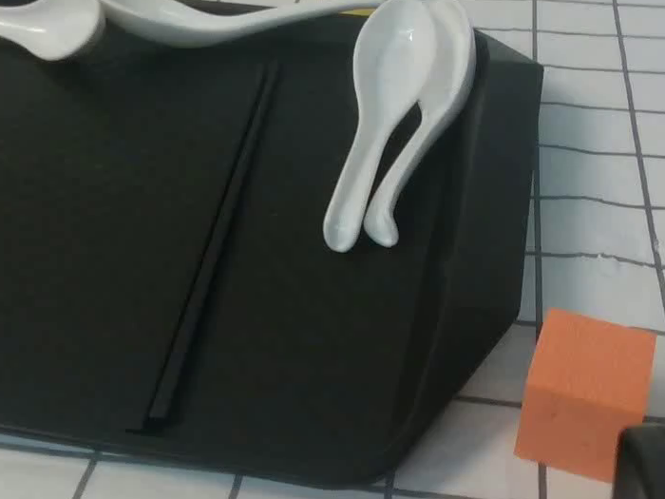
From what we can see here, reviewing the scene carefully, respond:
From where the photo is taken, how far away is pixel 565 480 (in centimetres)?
26.9

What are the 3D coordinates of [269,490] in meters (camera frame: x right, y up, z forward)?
(-0.020, -0.075, 0.267)

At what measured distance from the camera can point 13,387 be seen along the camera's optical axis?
29.4 centimetres

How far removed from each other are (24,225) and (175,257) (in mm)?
66

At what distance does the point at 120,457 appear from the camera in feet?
0.908

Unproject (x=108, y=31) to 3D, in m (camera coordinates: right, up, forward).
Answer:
(-0.116, 0.113, 0.453)

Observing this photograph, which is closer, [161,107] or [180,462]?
[180,462]

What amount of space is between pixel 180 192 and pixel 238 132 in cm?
4.8

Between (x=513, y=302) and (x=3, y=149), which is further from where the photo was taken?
(x=3, y=149)

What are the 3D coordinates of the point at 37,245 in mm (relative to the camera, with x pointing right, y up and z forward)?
(-117, 1, 345)

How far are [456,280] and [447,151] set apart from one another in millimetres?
97

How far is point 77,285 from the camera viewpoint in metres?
0.328

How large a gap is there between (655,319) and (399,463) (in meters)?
0.118

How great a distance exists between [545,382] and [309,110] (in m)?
0.202

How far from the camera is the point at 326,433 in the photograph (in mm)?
279

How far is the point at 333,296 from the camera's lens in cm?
32.4

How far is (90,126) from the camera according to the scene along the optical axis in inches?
15.79

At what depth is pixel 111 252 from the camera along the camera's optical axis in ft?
1.122

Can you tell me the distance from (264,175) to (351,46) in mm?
115

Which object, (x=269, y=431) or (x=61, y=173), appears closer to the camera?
(x=269, y=431)

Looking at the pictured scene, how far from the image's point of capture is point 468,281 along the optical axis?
0.304 metres
